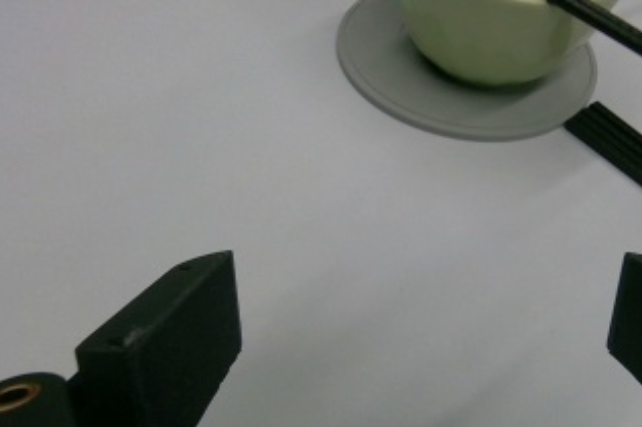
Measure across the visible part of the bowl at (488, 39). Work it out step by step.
Real span ≈ 8.3 cm
Opposite edges: (413, 42), (582, 42)
Span in the image = 582 − 413 = 169 px
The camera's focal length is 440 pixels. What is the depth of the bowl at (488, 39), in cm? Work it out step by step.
Distance from the camera = focal length × real span / span in the image = 440 × 8.3 / 169 = 21.6 cm
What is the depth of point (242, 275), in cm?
18.3
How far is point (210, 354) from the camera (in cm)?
8.0
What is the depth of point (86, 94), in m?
0.23
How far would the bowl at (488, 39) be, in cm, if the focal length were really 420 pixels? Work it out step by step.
Distance from the camera = focal length × real span / span in the image = 420 × 8.3 / 169 = 20.6 cm
